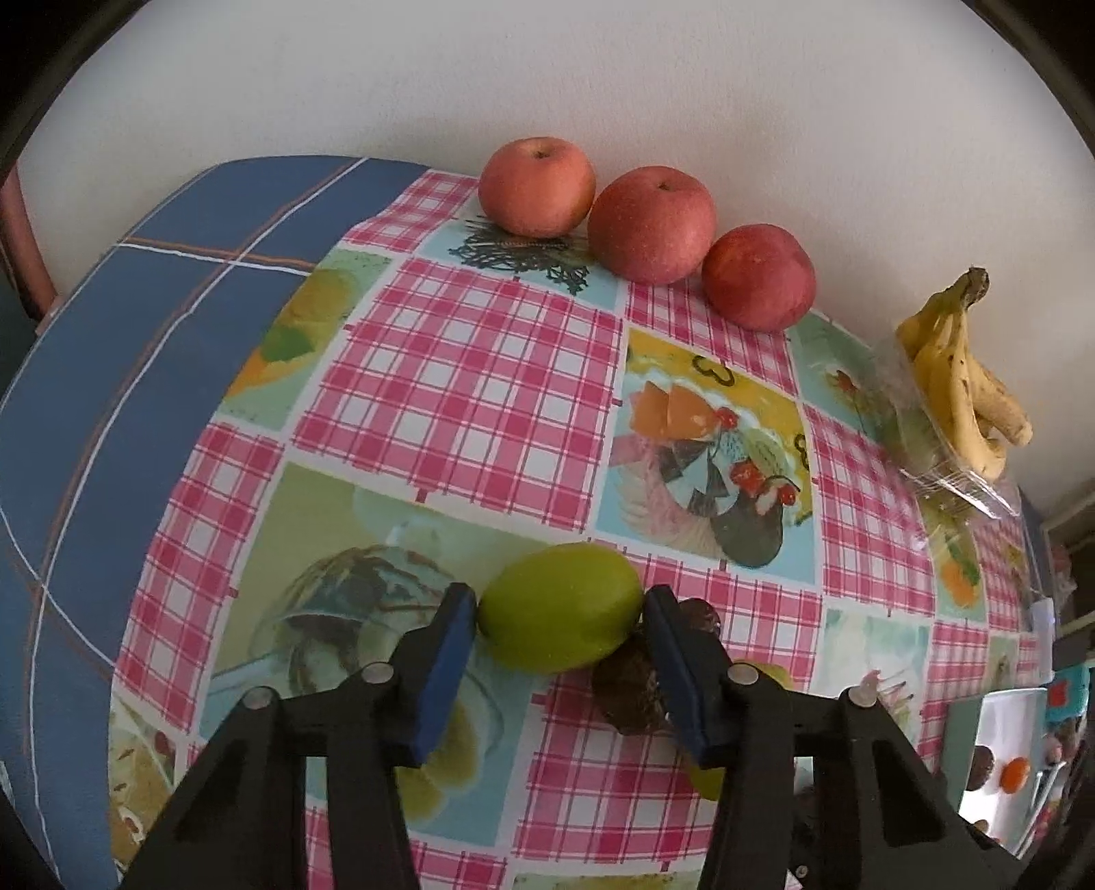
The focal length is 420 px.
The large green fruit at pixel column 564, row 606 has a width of 4.8cm.
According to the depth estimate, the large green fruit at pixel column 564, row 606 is 11.0cm from the camera.
